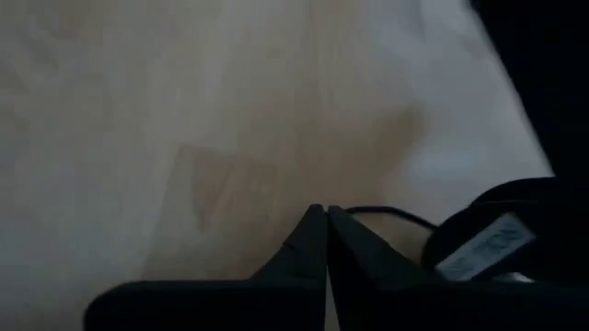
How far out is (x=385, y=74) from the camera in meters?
0.16

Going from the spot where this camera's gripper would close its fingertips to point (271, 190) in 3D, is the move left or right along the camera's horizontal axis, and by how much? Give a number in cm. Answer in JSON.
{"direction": "left", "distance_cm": 2.0}

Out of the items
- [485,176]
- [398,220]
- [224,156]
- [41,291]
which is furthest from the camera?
[485,176]

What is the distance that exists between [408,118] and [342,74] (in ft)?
0.14

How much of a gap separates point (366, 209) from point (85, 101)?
109mm

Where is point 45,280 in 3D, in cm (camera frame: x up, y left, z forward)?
(-2.9, 6.5, 7.6)

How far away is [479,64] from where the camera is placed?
0.21m

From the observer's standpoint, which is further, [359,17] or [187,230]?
[359,17]

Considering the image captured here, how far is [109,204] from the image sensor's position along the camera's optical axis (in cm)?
8.8

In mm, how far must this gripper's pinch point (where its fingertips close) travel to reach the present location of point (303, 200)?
12

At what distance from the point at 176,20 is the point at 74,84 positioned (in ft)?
0.16

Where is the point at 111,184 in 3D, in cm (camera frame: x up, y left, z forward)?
(-0.5, 5.6, 9.1)

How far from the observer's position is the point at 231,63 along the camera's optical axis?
12.6 cm

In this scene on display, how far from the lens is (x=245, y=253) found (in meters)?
0.10

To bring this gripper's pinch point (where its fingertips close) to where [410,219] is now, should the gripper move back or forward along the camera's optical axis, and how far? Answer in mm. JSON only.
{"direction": "forward", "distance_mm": 23}

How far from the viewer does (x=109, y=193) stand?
0.09 m

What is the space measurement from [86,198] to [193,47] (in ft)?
0.23

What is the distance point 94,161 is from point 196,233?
0.04m

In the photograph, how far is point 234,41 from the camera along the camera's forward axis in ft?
0.43

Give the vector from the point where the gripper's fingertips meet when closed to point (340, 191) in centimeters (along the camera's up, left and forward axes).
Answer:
(0.9, -0.7, 1.4)

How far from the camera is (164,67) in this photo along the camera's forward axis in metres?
0.11

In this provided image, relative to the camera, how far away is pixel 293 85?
0.443ft

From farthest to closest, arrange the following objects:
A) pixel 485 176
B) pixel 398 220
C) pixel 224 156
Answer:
pixel 485 176
pixel 398 220
pixel 224 156

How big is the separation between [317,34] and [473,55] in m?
0.13

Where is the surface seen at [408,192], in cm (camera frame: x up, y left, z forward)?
(-1.2, -5.1, 13.8)

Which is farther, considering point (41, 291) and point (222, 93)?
point (222, 93)

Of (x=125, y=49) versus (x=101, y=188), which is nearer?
(x=101, y=188)
